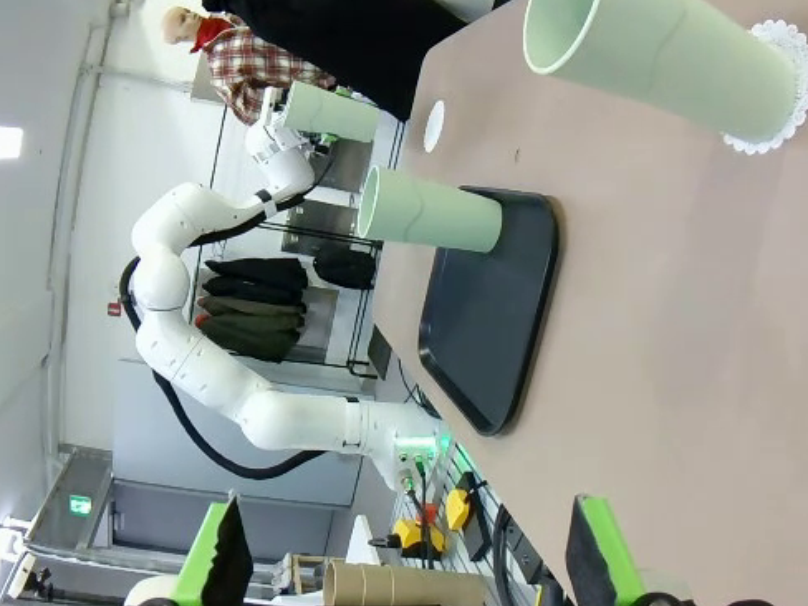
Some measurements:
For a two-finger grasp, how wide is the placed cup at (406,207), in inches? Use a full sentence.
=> The placed cup at (406,207) has a width of 2.8 in.
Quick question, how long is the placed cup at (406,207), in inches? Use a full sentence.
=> The real-world length of the placed cup at (406,207) comes to approximately 6.6 in.
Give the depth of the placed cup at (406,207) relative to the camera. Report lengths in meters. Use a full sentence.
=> The placed cup at (406,207) lies at roughly 0.650 m from the camera.
